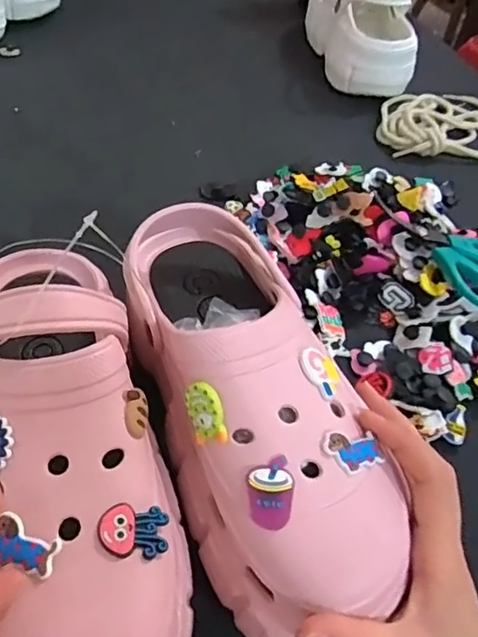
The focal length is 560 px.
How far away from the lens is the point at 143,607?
22.7 cm

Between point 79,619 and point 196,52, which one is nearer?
point 79,619

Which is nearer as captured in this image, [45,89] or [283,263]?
[283,263]

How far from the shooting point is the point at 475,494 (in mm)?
370

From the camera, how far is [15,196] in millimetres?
488

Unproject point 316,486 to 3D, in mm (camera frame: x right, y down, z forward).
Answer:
(34, 75, 258)

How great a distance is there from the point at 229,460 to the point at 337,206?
26.6 centimetres

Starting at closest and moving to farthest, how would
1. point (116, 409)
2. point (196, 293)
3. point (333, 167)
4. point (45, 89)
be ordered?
point (116, 409)
point (196, 293)
point (333, 167)
point (45, 89)

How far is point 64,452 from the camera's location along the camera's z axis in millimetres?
243

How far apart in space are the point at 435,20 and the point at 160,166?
2.459m

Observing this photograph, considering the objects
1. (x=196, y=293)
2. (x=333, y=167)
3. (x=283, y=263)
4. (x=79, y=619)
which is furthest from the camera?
(x=333, y=167)

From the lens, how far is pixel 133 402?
0.258 meters

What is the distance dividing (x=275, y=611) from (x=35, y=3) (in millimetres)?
768

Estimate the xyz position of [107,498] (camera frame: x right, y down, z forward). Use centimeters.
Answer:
(-5.8, 7.8, 24.1)

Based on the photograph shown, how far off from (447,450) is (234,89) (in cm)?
46.4

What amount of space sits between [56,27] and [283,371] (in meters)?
0.665

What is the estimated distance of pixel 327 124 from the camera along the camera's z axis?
1.986 ft

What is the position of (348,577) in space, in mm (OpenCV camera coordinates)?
(46, 111, 250)

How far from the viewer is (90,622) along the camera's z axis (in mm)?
222

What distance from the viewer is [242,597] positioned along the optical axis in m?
0.260

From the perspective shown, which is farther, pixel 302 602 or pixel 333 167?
pixel 333 167

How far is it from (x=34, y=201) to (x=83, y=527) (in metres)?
0.340

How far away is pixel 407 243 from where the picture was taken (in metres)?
0.438
